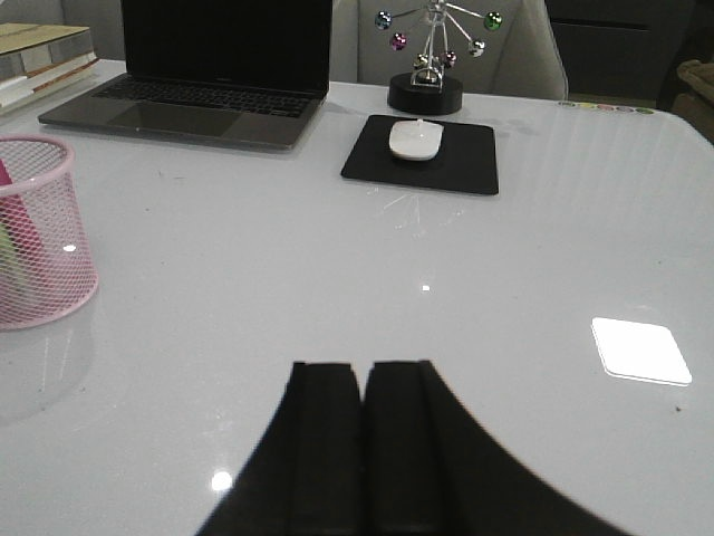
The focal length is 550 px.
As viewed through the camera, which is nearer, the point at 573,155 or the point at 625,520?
the point at 625,520

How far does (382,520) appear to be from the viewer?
76 mm

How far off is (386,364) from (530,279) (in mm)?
342

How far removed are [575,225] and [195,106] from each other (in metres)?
0.48

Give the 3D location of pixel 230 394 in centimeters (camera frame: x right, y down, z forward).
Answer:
(-7.1, 8.1, 31.9)

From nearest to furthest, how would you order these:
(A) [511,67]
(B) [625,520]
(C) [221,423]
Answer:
(B) [625,520]
(C) [221,423]
(A) [511,67]

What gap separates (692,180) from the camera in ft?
2.02

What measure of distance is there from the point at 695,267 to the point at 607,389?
0.630ft

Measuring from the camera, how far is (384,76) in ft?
3.32

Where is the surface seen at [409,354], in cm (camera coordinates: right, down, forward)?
(3.7, 6.4, 35.5)

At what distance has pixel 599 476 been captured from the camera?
0.29m

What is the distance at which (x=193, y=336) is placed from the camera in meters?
0.36

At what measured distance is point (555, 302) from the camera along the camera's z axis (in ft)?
1.34

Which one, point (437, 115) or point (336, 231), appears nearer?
point (336, 231)

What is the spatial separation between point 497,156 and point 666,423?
15.25 inches

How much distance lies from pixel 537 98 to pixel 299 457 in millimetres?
913

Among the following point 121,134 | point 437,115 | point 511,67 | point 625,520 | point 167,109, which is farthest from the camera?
point 511,67

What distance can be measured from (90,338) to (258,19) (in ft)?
1.83

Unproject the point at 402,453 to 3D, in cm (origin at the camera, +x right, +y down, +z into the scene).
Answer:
(0.8, 3.2, 8.8)

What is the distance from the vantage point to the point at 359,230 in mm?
484

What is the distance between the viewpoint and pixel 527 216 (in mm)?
522

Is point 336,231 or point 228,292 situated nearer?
point 228,292

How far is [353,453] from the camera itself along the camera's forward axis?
86 millimetres
